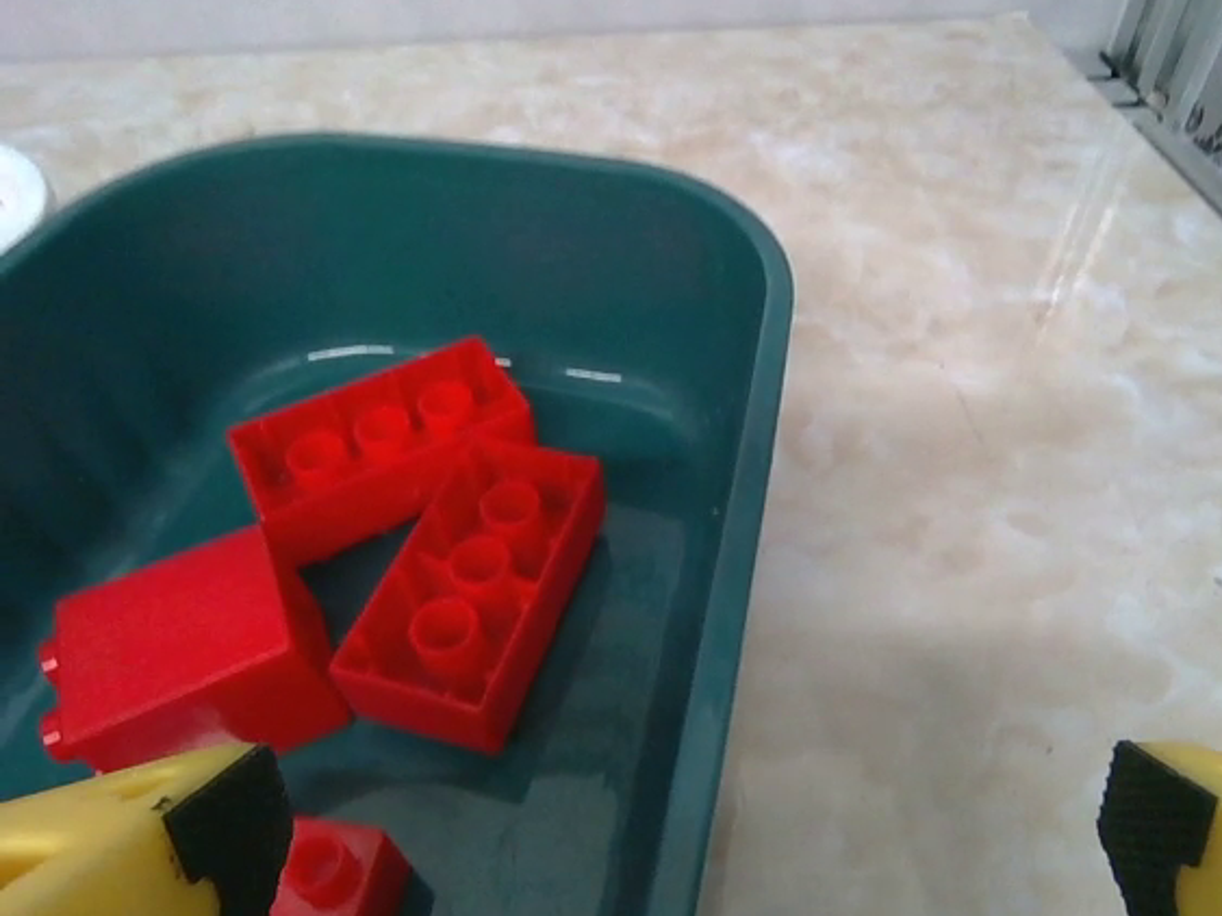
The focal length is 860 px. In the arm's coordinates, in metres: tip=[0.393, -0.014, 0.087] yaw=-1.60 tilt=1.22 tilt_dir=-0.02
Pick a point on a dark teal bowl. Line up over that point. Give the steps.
Dark teal bowl: pixel (749, 446)
Where the gripper would land: (701, 831)
Gap right in the image ≈ 0.009 m
Gap up in the image ≈ 0.061 m
Image right, in the arm's axes = (cos(yaw), sin(yaw)) = (cos(-1.60), sin(-1.60)) = (-0.029, -1.000)
Image up, in the arm's axes = (-sin(yaw), cos(yaw)) = (1.000, -0.029)
Move = gap right * image right + gap up * image up = 0.009 * (-0.029, -1.000) + 0.061 * (1.000, -0.029) = (0.061, -0.011) m
New position = tip + move = (0.393, -0.014) + (0.061, -0.011) = (0.454, -0.025) m
Length of the move = sqrt(0.061^2 + (-0.011)^2) = 0.062 m
Lined up already (within 0.02 m)? 0.062 >= 0.02, so no
